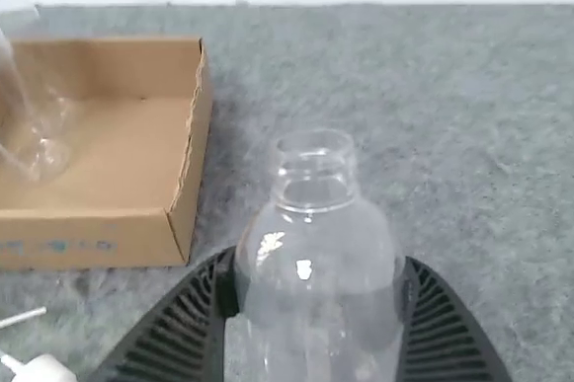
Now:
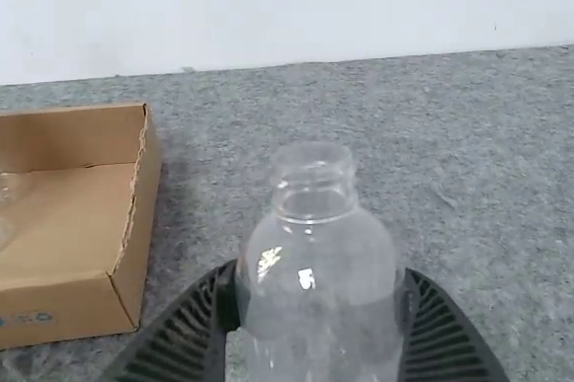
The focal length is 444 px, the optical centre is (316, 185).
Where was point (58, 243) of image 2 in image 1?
[113, 173]
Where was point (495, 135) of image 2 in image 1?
[559, 101]
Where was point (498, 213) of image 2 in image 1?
[553, 185]
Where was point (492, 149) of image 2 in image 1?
[555, 116]
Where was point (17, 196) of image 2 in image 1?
[73, 123]
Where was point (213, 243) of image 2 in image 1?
[261, 188]
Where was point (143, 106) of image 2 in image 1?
[199, 41]
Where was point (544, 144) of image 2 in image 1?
out of view
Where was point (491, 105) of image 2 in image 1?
[559, 66]
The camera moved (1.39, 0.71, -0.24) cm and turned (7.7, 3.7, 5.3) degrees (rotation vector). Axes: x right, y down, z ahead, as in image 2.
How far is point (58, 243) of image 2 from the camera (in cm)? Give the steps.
In image 1: (113, 173)
Lens distortion: small
Without the rotation = (113, 173) rotated by (-7.7, -3.7, -5.3) degrees = (78, 254)
Disparity in x = 78 - 58 = 20 px
Pixels from centre = 78 - 316 = -238 px
Depth = (focal length * move right - pixels from centre * move ahead) / disparity = (444 * 1.39 - (-238) * (-0.24)) / 20 = (617.16 - 57.12) / 20 = 560.04 / 20 = 28.0 cm
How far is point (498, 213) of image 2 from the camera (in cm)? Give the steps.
In image 1: (553, 185)
Lens distortion: small
Without the rotation = (553, 185) rotated by (-7.7, -3.7, -5.3) degrees = (520, 224)
Disparity in x = 520 - 498 = 22 px
Pixels from centre = 520 - 316 = 204 px
Depth = (focal length * move right - pixels from centre * move ahead) / disparity = (444 * 1.39 - 204 * (-0.24)) / 22 = (617.16 - (-48.96)) / 22 = 666.12 / 22 = 30.3 cm
